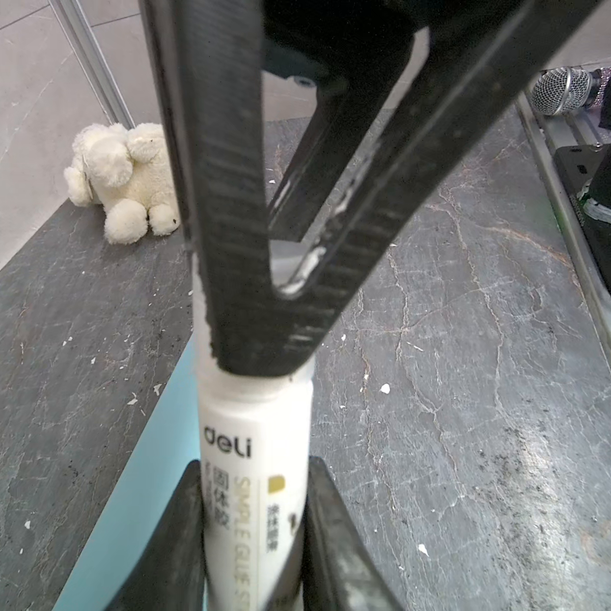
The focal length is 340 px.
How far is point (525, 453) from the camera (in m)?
0.23
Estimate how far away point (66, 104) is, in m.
0.65
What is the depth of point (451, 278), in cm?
32.4
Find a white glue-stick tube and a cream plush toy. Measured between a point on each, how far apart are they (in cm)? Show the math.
White glue-stick tube: at (255, 412), depth ≈ 6.5 cm
Cream plush toy: at (119, 170), depth ≈ 40.7 cm
Gap in the image plane ≈ 22.4 cm
Depth gap = 40.7 - 6.5 = 34.2 cm
Total distance = √(gap in the image plane² + depth gap²) = √(22.4² + 34.2²) = 40.9 cm
